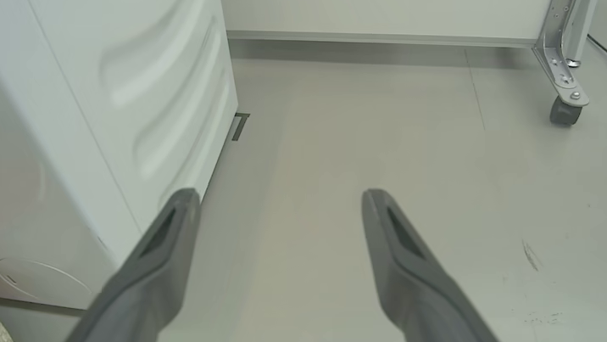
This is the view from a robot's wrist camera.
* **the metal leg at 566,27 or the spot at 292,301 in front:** the spot at 292,301
